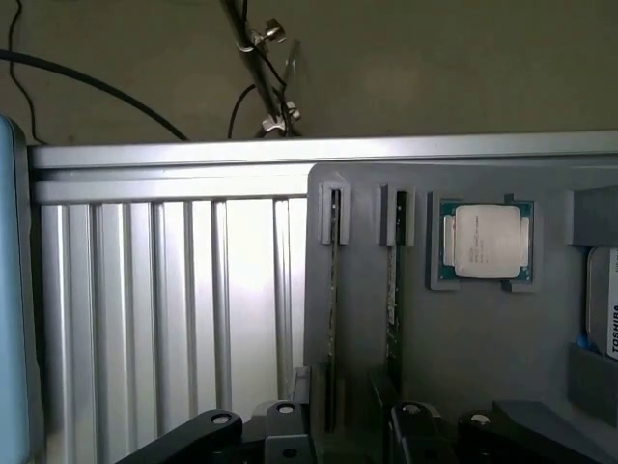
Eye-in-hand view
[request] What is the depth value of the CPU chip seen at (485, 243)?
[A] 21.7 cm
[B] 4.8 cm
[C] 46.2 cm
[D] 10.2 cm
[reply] [A]
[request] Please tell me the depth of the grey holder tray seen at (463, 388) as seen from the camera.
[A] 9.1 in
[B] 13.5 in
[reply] [A]
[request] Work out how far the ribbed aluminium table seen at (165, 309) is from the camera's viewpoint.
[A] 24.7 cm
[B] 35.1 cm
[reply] [A]
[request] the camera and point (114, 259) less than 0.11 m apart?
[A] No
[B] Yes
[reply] [A]
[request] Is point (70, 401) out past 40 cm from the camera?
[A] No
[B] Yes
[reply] [A]
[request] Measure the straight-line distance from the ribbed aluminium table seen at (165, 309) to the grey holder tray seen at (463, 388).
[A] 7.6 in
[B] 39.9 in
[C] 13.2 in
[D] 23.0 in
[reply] [A]
